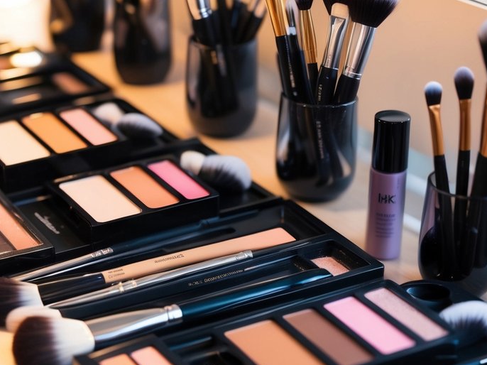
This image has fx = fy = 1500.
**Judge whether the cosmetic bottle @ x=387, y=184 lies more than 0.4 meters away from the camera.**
Yes.

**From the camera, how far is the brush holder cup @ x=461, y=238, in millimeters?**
875

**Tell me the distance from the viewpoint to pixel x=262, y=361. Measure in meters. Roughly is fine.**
0.80

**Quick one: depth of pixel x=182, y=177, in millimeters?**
989

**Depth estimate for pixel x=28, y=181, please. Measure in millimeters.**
1001

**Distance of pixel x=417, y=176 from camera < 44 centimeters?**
No.

